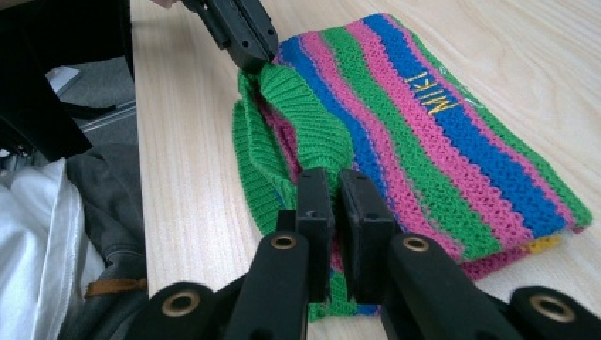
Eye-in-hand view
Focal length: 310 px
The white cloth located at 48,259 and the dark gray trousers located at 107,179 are 10.7 centimeters apart.
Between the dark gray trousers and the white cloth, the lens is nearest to the white cloth.
